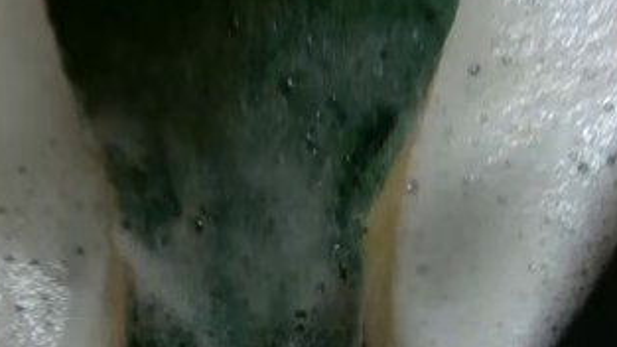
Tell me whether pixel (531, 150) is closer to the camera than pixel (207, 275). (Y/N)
N.

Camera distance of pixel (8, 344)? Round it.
~11 centimetres.

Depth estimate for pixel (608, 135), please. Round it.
~11 centimetres.

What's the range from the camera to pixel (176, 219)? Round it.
~9 centimetres.

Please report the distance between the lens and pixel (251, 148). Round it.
~8 centimetres.

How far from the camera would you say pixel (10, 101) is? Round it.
~10 centimetres.

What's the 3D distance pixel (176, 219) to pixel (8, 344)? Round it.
~5 centimetres.

